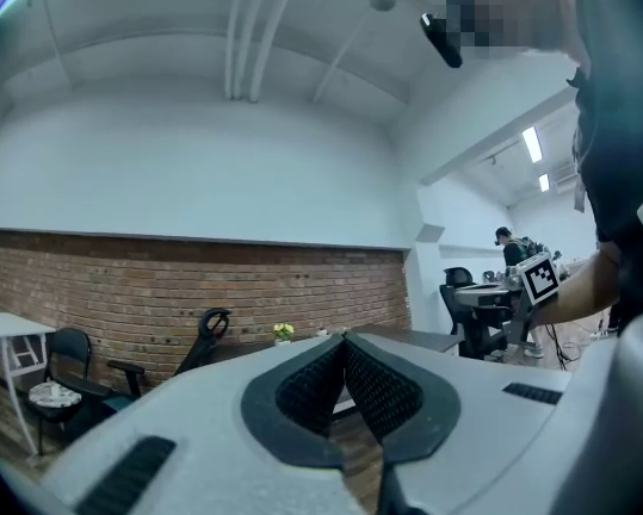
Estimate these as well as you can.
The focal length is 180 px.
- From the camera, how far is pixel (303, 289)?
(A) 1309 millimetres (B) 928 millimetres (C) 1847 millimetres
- A
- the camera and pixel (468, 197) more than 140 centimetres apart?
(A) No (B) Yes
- B
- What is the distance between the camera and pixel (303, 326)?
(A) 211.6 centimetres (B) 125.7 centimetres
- B
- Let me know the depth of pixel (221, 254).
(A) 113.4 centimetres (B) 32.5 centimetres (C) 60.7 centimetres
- A
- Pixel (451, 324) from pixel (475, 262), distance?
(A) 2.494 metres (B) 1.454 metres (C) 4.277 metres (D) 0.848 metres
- B
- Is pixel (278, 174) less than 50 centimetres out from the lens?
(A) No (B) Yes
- A
